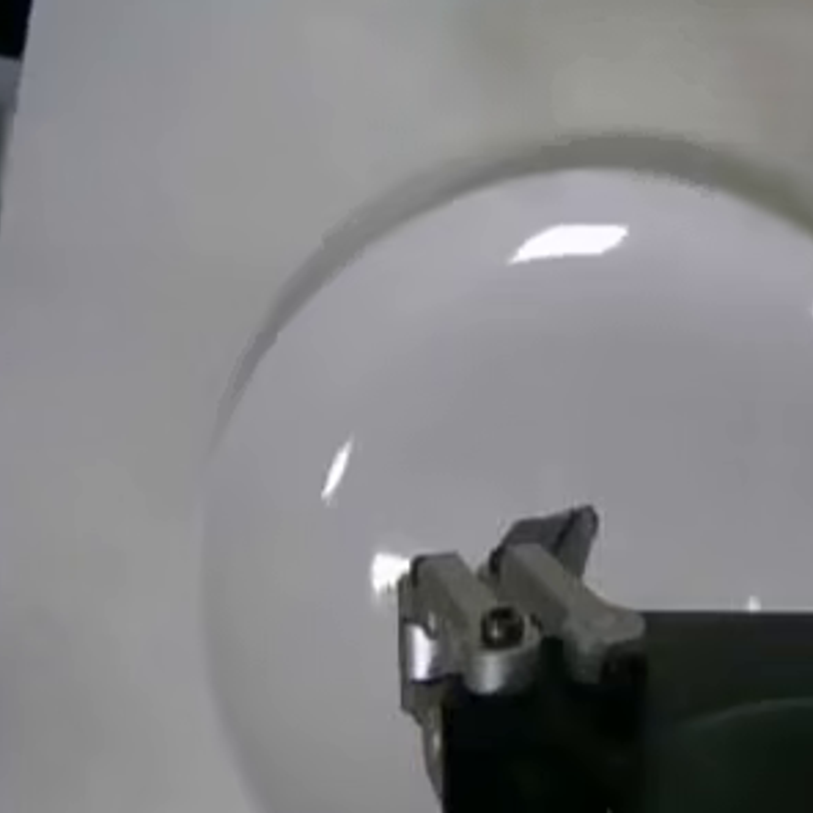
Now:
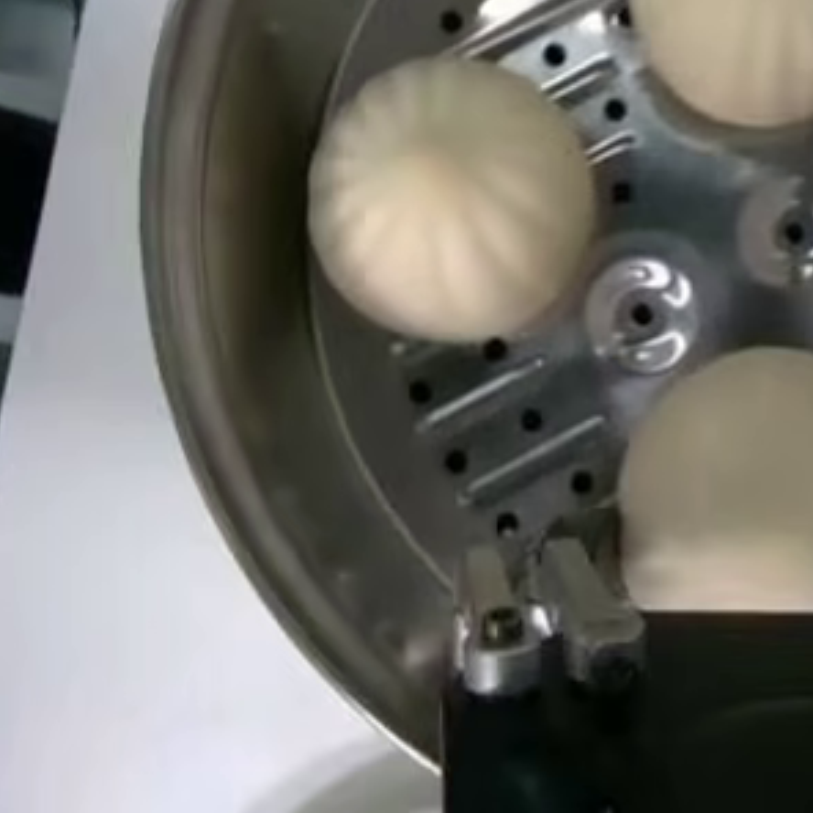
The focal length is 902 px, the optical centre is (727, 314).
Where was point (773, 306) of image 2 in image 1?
out of view
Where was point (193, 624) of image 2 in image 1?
[276, 47]
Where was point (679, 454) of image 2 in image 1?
out of view
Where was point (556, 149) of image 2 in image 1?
out of view
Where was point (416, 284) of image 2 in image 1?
out of view
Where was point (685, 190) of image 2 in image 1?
out of view
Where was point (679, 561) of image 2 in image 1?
out of view
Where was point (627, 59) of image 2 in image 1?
out of view
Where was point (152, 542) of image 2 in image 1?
out of view
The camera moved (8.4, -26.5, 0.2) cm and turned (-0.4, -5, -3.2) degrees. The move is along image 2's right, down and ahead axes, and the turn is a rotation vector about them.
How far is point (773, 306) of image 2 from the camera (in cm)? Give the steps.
Match in image 1: out of view, so can't triangulate
Depth ≈ 26.8 cm
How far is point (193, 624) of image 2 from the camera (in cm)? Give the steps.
Match in image 1: (276, 47)
Lens distortion: small
Without the rotation = (276, 47) rotated by (0.4, 5, 3.2) degrees = (385, 29)
Parallax in y = 29 - 624 = -595 px
Pixels from centre = 29 - 314 = -285 px
Depth = (focal length * move down - pixels from centre * move ahead) / parallax = (902 * (-26.5) - (-285) * 0.2) / (-595) = (-23903 - (-57)) / (-595) = -23846 / (-595) = 40.1 cm
